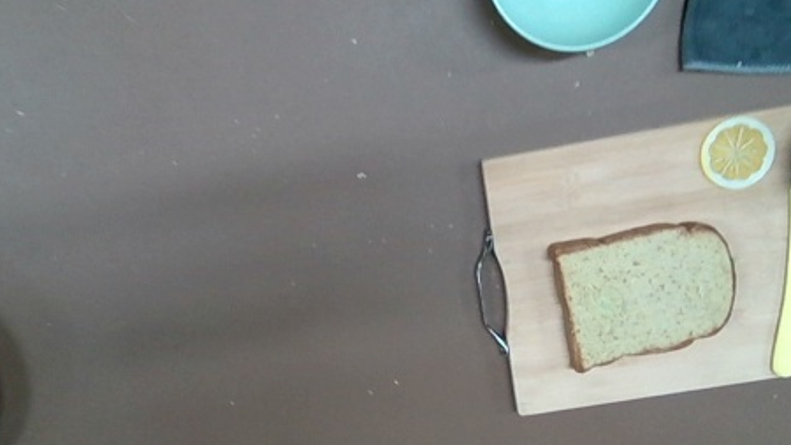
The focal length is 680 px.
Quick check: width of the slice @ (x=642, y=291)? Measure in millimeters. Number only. 145
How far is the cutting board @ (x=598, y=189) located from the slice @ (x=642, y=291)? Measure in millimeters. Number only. 94
